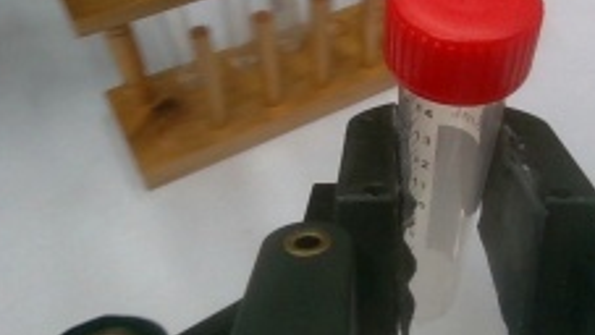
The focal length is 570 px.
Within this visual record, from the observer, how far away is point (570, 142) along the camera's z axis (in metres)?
0.297

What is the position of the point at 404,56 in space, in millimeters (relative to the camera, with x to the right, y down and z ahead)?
(12, -12, 60)

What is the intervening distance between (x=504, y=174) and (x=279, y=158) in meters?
0.230

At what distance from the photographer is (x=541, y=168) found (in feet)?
0.244

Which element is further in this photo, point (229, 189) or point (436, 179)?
point (229, 189)

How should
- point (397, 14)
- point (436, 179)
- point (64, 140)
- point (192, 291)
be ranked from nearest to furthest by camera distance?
point (397, 14), point (436, 179), point (192, 291), point (64, 140)

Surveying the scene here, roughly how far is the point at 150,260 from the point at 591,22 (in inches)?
12.38

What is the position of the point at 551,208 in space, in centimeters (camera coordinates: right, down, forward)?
(3.2, 0.5, 6.8)

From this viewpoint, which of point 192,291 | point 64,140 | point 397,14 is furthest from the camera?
point 64,140

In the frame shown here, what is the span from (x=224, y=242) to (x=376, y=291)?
204 millimetres

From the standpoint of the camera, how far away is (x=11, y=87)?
35.9cm

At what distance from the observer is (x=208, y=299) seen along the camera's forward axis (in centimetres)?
25.9

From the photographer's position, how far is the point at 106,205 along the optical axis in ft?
0.975

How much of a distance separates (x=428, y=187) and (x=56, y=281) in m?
0.231

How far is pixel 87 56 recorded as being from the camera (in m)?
0.373

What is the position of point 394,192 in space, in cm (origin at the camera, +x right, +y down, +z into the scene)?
(1.3, 0.3, 7.5)

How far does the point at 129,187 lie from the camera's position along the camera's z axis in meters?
0.303

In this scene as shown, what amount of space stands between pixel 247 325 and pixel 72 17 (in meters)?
0.231

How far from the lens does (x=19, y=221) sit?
296 millimetres

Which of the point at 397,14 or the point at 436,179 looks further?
the point at 436,179

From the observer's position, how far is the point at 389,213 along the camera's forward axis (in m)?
0.074

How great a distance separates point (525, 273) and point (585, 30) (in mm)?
344

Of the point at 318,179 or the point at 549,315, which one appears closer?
the point at 549,315
